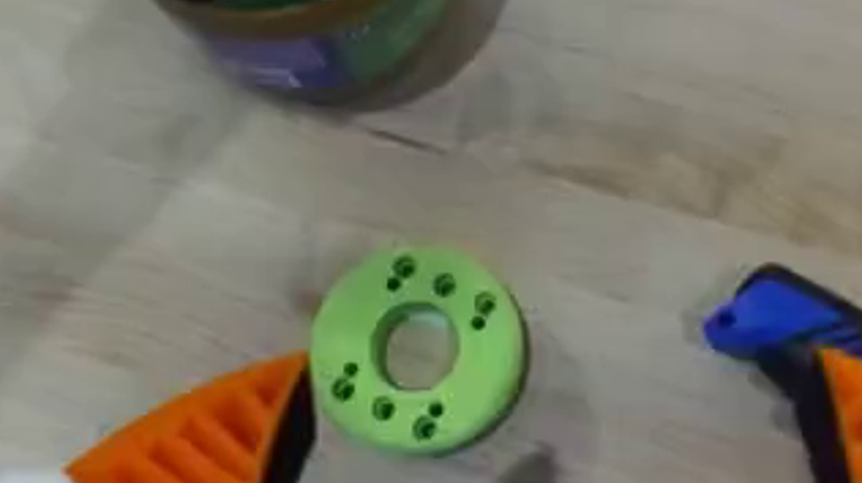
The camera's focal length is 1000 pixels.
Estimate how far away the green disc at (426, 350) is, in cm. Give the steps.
Actual size ~ 9.0 cm
Endpoints: (312, 350), (525, 350)
Apparent size = 525 - 312 = 213 px
Depth = focal length * actual size / apparent size = 1000 * 9.0 / 213 = 42.3 cm
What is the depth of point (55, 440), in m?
0.443
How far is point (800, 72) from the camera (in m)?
0.452
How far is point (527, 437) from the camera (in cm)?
42.5
